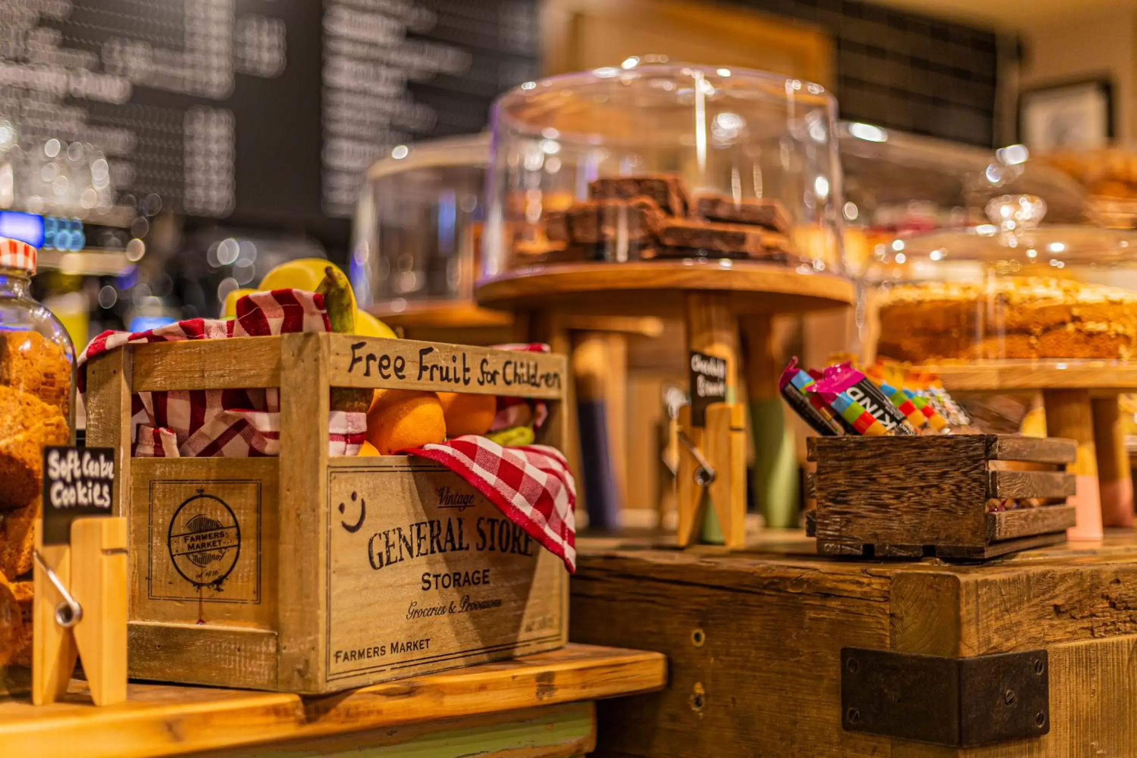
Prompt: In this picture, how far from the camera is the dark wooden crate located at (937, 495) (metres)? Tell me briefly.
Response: Depth: 1.4m.

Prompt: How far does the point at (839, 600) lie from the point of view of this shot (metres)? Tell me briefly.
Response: Somewhere near 1.4m.

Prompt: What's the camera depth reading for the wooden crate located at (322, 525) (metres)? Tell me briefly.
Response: Looks like 1.2m.

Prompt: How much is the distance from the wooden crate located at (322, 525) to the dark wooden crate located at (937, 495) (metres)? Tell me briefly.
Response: About 0.4m.

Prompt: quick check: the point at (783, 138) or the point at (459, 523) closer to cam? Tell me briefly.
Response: The point at (459, 523), by the look of it.

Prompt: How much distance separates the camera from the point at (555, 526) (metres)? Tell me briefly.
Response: 1.4m or so.

